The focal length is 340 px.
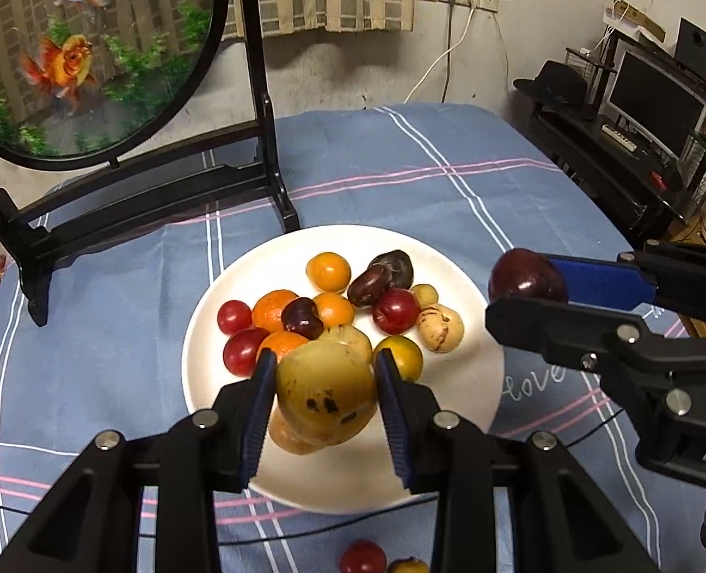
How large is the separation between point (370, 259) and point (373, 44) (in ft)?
2.814

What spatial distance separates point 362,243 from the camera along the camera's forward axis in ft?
1.056

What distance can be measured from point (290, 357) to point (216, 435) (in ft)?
0.139

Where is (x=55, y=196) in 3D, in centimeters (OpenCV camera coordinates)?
(-32.2, -9.5, 24.6)

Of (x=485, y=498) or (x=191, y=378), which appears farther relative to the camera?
(x=191, y=378)

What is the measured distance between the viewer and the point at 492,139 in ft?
1.568

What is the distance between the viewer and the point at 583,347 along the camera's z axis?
74mm

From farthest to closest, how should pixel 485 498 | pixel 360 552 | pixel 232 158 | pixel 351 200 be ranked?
pixel 232 158
pixel 351 200
pixel 360 552
pixel 485 498

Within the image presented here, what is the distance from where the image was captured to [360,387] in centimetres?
10.5

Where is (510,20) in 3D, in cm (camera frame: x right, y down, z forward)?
(59.3, -92.4, 80.4)

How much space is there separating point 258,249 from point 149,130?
0.552 feet

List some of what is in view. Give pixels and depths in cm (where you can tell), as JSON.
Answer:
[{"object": "plate", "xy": [453, 385], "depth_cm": 25.4}, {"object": "yellow fruit", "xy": [325, 394], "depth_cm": 10.0}, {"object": "cloth", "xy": [107, 307], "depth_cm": 28.3}, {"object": "red fruit", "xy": [363, 561]}]

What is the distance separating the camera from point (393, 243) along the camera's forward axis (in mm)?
319

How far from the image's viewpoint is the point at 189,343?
0.241m

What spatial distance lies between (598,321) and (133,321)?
0.348 meters

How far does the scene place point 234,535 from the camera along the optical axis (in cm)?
18.1

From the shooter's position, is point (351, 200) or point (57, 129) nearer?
point (57, 129)

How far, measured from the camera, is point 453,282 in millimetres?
295
